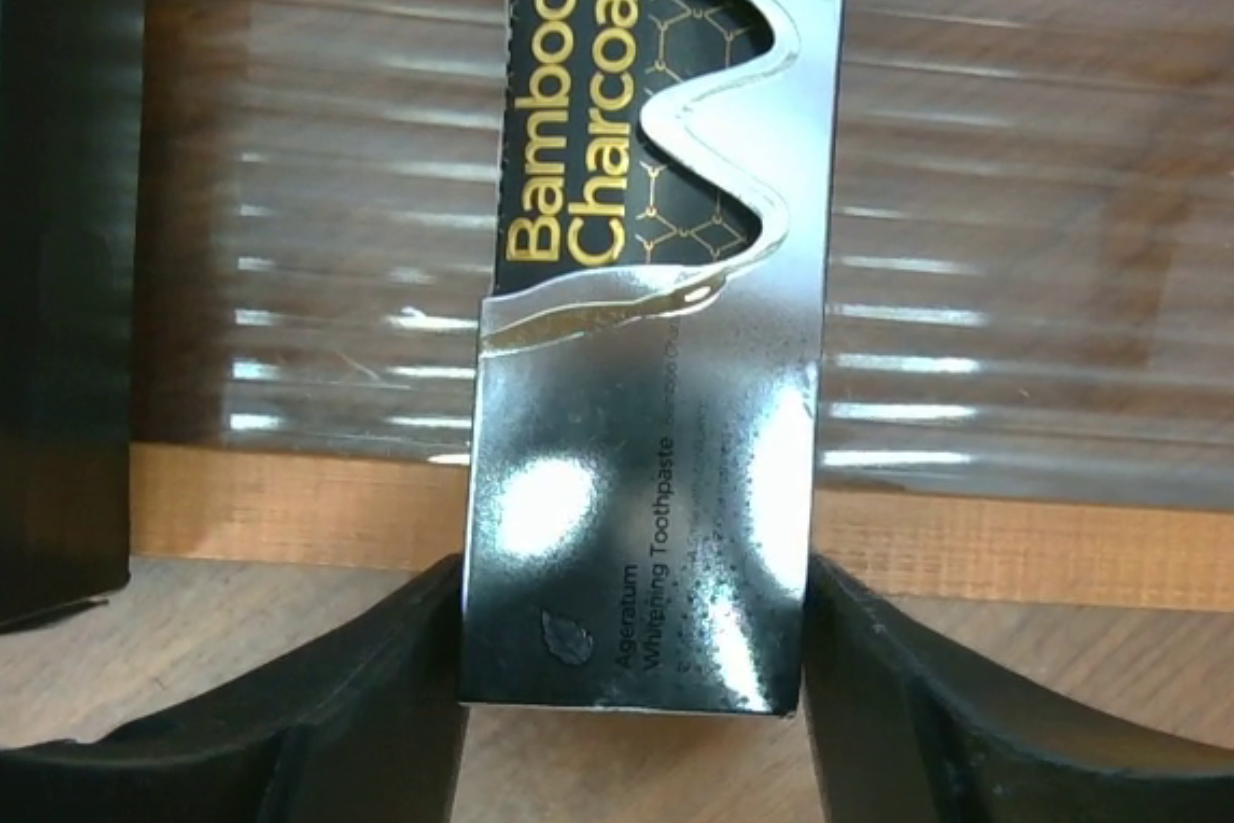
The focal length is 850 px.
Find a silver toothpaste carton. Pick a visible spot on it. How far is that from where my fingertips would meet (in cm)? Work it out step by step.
Where the fingertips would meet: at (633, 572), depth ≈ 14.9 cm
Silver toothpaste carton: at (651, 360), depth ≈ 12.1 cm
Forward = object depth − fingertip depth = 12.1 − 14.9 = -2.8 cm
Right of the fingertips ≈ 0.3 cm
Down from the fingertips ≈ -3.3 cm
Distance = √(forward² + right² + down²) = √((-2.8)² + 0.3² + (-3.3)²) = 4.3 cm
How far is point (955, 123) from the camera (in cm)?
18.0
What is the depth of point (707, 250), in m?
0.121
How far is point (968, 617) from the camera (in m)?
0.186
